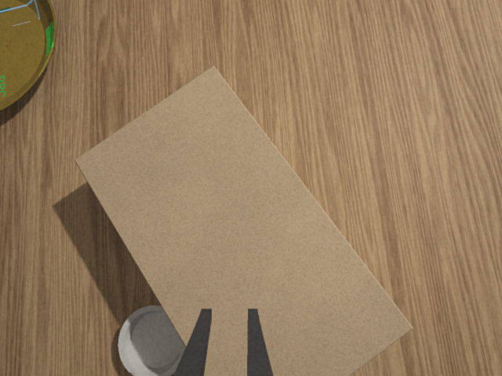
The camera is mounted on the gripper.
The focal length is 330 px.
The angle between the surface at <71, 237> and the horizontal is 0°.
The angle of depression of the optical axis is 78°.
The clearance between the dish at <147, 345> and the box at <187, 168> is 5 mm.
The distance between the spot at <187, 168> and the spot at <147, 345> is 135 mm.
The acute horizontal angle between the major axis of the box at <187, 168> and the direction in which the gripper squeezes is 55°.
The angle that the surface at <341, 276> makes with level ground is 0°.
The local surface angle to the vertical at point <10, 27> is 90°.
